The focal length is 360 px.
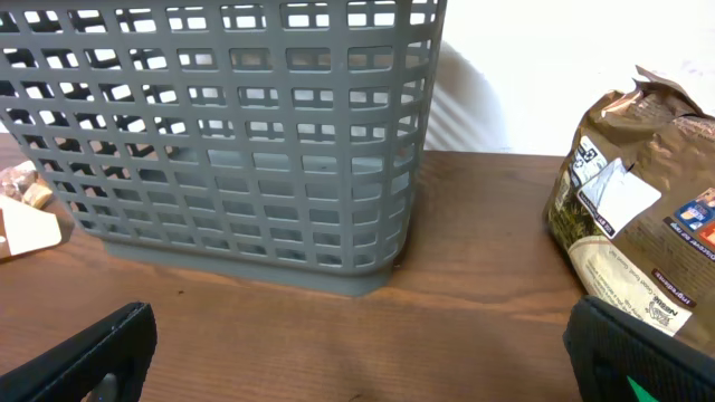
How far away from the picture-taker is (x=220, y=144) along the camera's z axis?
0.250 m

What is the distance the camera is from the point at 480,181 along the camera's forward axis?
513 millimetres

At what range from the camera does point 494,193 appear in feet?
1.586

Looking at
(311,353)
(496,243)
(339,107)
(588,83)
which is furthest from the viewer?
(588,83)

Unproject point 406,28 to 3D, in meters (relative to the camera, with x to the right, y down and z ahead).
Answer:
(0.028, -0.092, 0.195)

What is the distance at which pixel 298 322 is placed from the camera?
30.9cm

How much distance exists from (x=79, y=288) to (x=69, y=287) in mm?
12

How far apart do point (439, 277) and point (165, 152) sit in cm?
26.1

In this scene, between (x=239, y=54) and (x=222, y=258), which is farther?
(x=222, y=258)

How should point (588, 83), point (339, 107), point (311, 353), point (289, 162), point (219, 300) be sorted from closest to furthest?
1. point (339, 107)
2. point (289, 162)
3. point (311, 353)
4. point (219, 300)
5. point (588, 83)

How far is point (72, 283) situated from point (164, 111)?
0.239 metres

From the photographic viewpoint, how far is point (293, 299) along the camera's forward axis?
33.0 cm

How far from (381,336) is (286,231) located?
11.5 cm

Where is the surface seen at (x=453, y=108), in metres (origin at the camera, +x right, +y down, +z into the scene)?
(0.156, -0.143, 0.573)

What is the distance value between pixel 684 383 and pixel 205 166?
26.6 cm

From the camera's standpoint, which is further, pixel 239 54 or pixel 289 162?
pixel 289 162

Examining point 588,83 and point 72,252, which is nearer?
point 72,252

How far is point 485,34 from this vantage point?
0.510m

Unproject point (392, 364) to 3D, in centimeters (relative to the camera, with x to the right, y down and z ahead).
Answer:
(2.9, 12.4, 27.1)

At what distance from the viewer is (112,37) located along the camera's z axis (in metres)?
0.223

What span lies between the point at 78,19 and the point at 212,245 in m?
0.189

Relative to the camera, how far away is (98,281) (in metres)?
0.359

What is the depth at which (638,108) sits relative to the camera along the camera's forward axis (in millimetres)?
286
